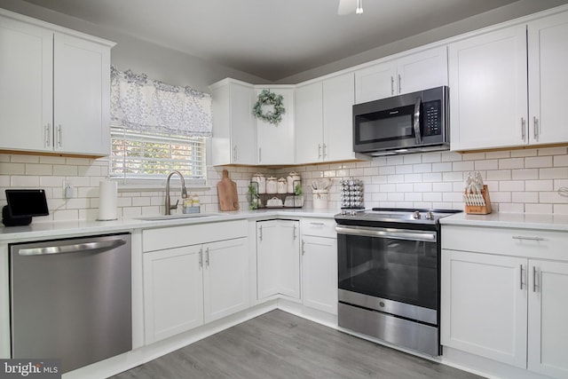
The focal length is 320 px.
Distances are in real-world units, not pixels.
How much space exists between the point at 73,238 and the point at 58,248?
101mm

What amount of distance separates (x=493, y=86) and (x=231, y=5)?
1950mm

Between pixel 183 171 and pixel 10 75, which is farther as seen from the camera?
pixel 183 171

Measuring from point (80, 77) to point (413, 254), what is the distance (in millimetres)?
2590

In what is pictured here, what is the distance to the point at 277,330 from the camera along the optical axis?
2.64 metres

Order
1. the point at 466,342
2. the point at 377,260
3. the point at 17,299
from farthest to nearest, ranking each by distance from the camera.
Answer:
1. the point at 377,260
2. the point at 466,342
3. the point at 17,299

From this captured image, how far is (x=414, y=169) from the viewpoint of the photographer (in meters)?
2.88

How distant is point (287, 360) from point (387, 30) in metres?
2.75

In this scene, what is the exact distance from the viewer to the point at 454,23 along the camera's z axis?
2.74 m

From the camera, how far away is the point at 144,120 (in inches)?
112

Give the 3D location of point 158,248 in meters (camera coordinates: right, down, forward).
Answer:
(-0.88, 0.42, 2.27)

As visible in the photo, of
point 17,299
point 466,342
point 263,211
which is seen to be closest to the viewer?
point 17,299

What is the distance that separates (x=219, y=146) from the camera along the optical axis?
11.0 feet

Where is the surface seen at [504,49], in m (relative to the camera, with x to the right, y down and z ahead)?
(1.50, -0.95, 2.21)

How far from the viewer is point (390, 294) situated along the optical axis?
7.62 ft

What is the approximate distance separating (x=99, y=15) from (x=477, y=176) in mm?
3112

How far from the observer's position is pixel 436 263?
6.93 ft

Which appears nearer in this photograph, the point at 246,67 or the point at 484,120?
the point at 484,120

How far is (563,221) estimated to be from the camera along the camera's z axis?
1854mm

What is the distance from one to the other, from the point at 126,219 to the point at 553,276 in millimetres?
2832

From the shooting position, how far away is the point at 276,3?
2.37m

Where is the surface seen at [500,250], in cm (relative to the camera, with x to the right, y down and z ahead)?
(128, 36, 191)

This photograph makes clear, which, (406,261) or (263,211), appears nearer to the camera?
(406,261)
